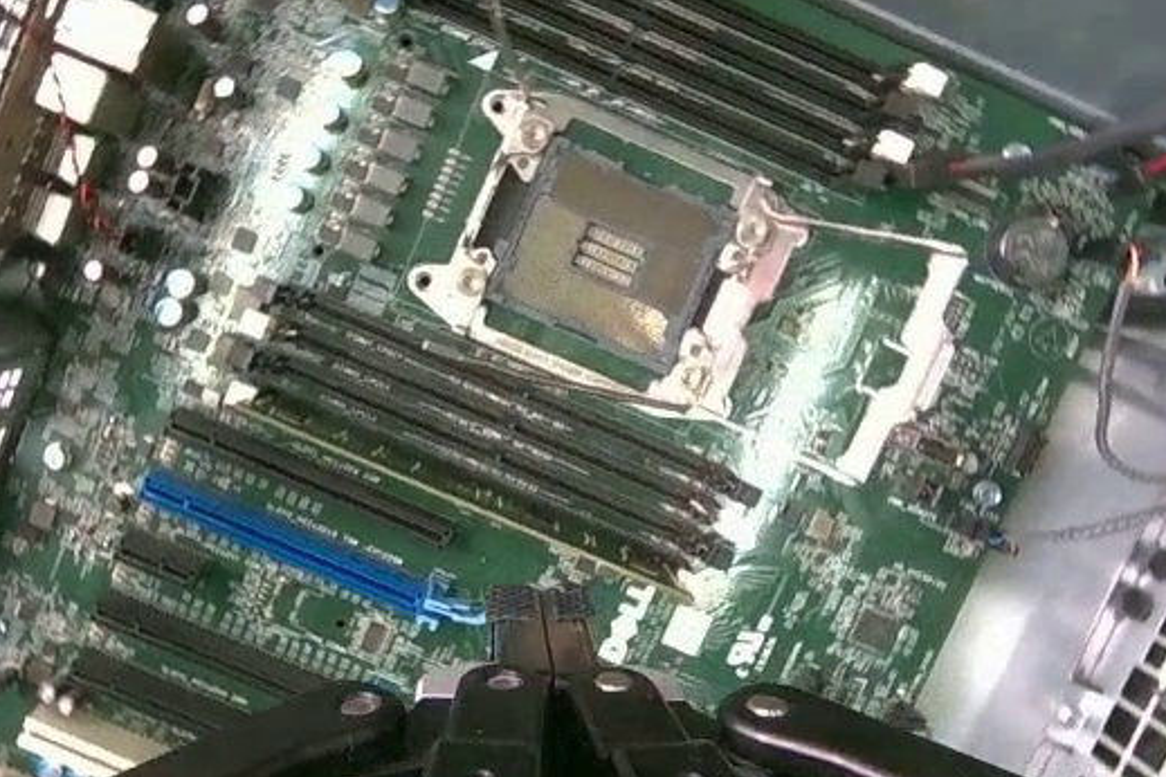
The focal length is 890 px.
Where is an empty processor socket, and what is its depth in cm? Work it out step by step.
Pixel: (609, 254)
Opposite edges: (519, 216), (702, 295)
Size in pixels = √((702 − 519)² + (295 − 216)²) = 199 px
True size ≈ 5.9 cm
Depth = focal length × true size ÷ size in pixels = 890 × 5.9 ÷ 199 = 26.4 cm
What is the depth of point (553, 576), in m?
0.269
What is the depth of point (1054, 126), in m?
0.260
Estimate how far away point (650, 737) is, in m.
0.095
